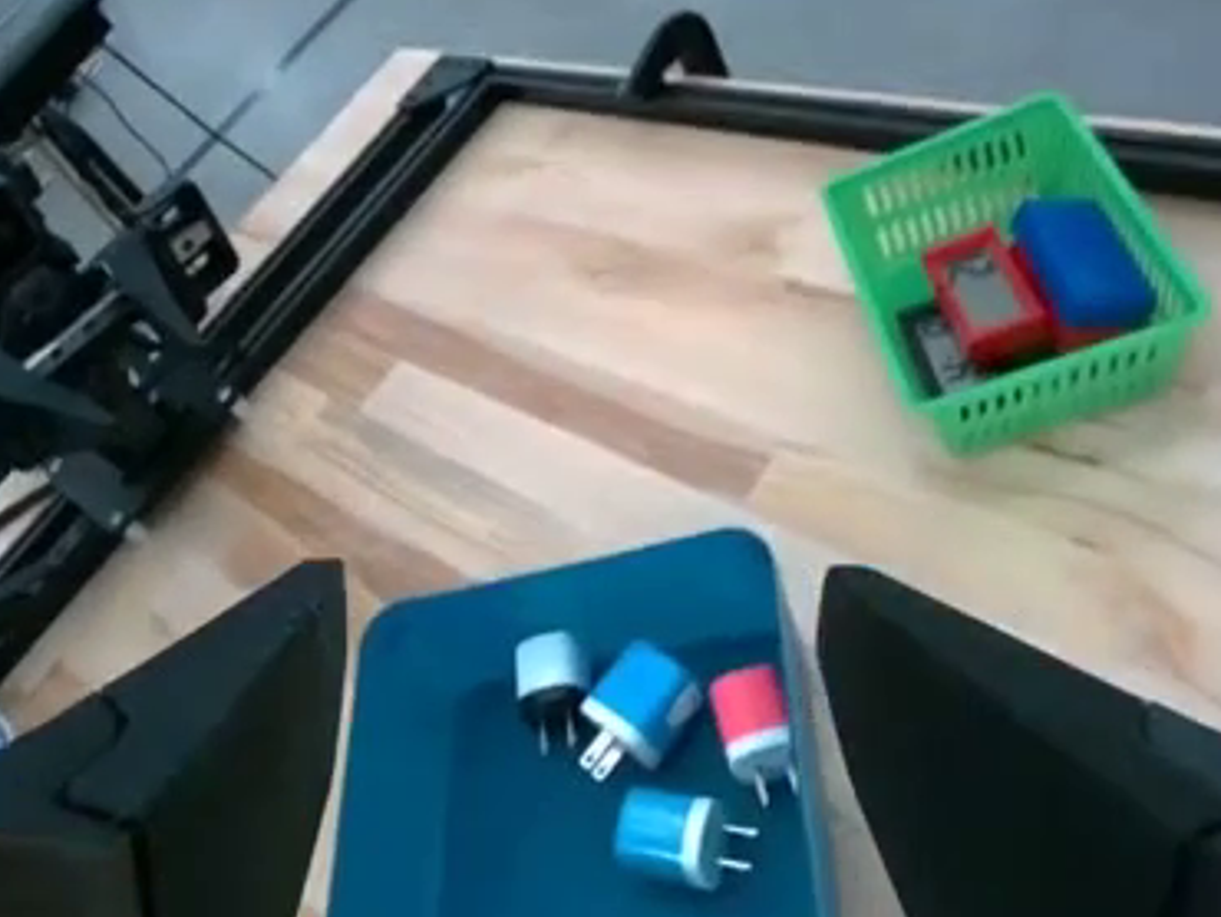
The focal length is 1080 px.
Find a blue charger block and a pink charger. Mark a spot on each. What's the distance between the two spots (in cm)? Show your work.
Blue charger block: pixel (1097, 288), depth ≈ 42.9 cm
Pink charger: pixel (744, 687), depth ≈ 41.8 cm
Offset across the image ≈ 21.4 cm
Depth offset = 42.9 - 41.8 = 1.1 cm
Straight-line distance = sqrt(offset across the image^2 + depth offset^2) = sqrt(21.4^2 + 1.1^2) = 21.4 cm
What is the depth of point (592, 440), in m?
0.575
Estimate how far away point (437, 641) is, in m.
0.493
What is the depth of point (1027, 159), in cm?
50.7
